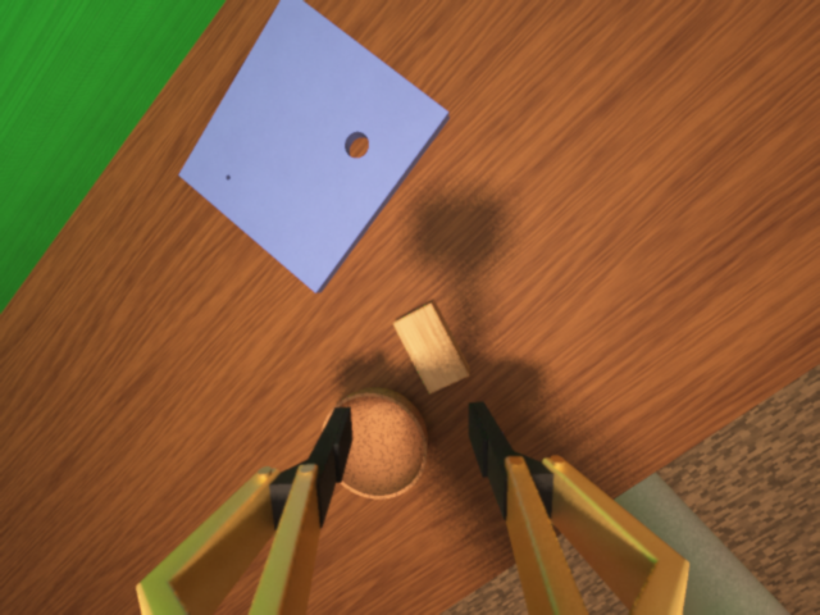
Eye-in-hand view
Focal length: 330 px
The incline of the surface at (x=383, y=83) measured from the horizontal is 0°.
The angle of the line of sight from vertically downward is 12°.
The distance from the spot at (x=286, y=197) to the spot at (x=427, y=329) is 7.2 inches.
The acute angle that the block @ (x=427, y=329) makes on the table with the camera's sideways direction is 62°.
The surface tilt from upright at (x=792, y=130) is 90°.
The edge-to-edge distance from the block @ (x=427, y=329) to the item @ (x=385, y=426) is 0.7 inches.
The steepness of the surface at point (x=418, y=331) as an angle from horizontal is 0°.
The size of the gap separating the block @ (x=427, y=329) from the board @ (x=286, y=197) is 3.0 inches.
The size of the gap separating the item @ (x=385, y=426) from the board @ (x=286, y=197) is 4.0 inches.
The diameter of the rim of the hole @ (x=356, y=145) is 0.9 inches.
